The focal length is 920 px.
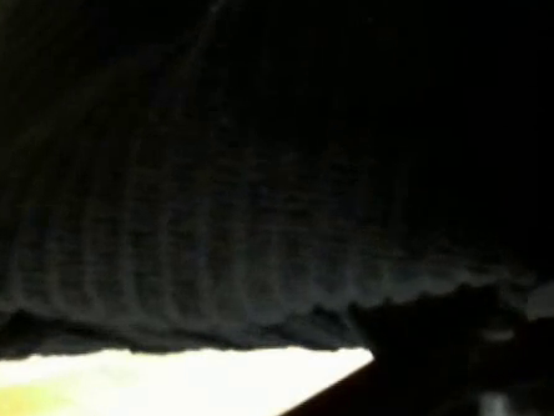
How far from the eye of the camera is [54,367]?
439 millimetres

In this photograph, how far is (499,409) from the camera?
0.114 metres

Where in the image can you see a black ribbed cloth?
[268, 128]

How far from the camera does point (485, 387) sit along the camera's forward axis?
109 mm

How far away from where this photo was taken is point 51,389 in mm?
454

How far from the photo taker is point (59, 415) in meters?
0.474

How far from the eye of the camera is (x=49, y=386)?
0.451 meters

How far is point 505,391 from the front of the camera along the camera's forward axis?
11.2 centimetres

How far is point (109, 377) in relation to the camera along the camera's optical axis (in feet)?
1.461

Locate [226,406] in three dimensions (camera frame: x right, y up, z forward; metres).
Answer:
(-0.023, -0.097, 0.468)
